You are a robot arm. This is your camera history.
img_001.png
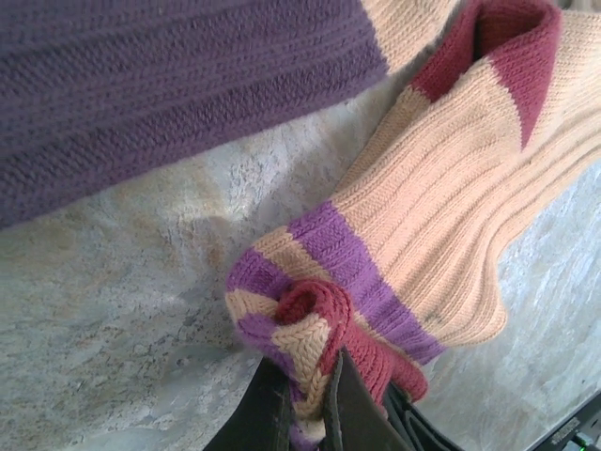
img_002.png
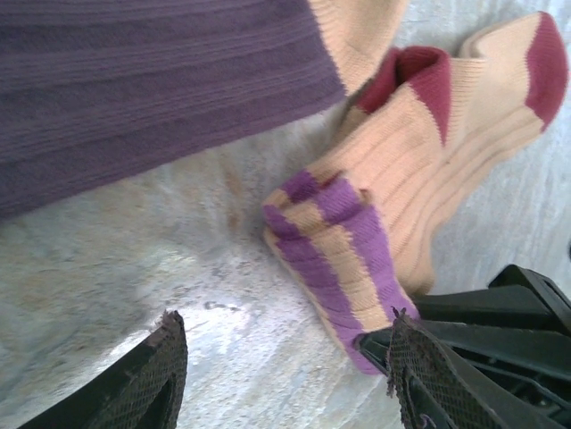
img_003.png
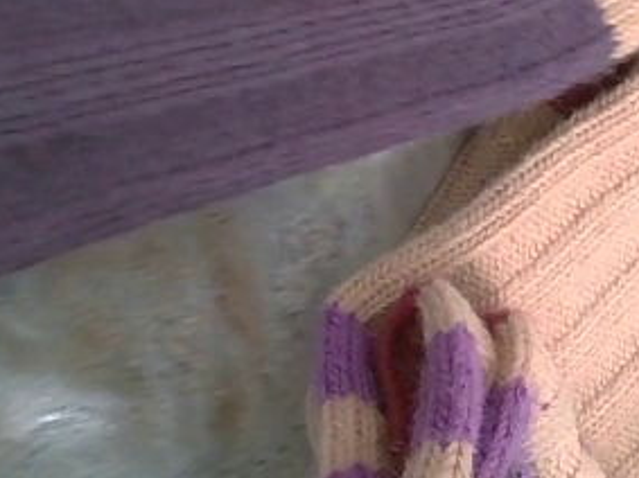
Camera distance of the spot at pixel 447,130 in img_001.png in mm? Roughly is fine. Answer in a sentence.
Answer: It's 102 mm away.
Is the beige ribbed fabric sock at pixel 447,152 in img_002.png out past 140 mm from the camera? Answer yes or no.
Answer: Yes
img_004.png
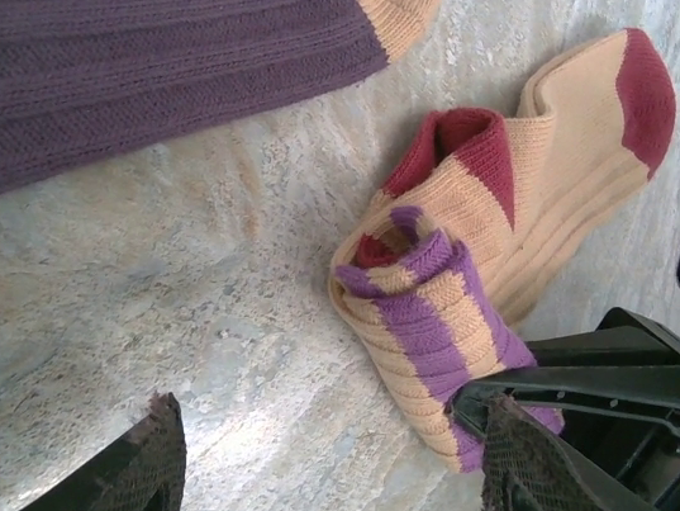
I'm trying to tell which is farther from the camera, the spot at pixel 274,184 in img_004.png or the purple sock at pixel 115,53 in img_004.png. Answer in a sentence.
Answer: That's the spot at pixel 274,184 in img_004.png.
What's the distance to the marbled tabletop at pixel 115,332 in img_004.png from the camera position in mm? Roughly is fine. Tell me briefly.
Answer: Depth: 112 mm.
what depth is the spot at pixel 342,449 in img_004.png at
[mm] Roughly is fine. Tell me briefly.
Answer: Approximately 157 mm.
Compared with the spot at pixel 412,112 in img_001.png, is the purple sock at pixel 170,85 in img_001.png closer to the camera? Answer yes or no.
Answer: Yes
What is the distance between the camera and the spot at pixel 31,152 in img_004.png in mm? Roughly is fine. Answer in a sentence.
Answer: That's 90 mm.
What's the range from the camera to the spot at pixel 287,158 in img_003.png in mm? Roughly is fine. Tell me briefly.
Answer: Maybe 83 mm.
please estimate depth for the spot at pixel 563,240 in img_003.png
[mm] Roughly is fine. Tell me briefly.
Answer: 104 mm from the camera.
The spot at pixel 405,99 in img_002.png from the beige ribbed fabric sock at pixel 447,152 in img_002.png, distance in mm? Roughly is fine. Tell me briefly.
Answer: About 52 mm apart.
